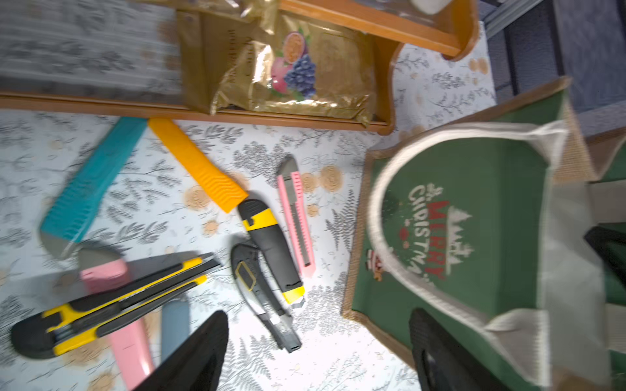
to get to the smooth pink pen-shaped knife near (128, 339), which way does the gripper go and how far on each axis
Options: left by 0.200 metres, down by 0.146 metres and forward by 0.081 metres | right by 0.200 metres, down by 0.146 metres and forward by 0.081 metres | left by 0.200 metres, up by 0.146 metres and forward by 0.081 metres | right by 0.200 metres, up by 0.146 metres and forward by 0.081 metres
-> left by 0.200 metres, down by 0.146 metres and forward by 0.081 metres
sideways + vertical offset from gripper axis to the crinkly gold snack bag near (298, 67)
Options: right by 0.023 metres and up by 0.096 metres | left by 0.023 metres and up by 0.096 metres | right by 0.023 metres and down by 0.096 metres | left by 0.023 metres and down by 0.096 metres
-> left by 0.023 metres and up by 0.096 metres
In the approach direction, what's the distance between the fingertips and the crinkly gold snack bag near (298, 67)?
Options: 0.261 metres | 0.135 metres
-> 0.261 metres
